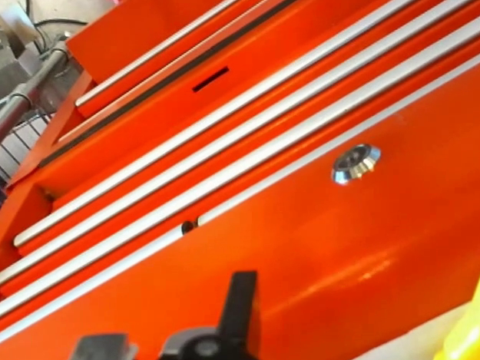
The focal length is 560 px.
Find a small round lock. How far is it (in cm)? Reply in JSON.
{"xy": [355, 163], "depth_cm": 22.8}
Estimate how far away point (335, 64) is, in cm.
36.9
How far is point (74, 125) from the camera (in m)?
0.62
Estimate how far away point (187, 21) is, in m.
0.68
